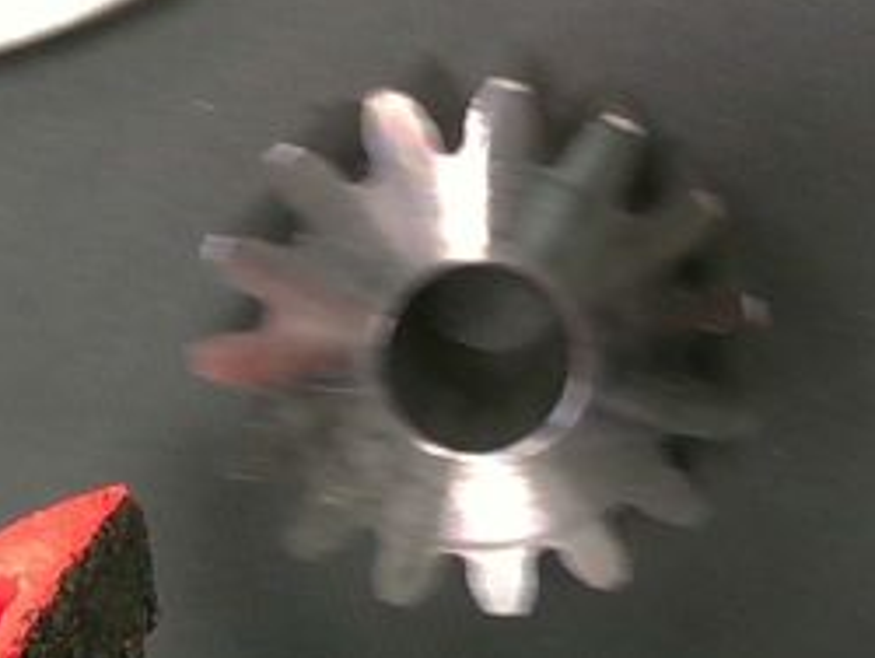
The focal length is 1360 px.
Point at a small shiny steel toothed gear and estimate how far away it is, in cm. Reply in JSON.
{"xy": [484, 341], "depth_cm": 12.6}
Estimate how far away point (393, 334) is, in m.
0.11
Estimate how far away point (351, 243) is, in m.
0.10
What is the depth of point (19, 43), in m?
0.12
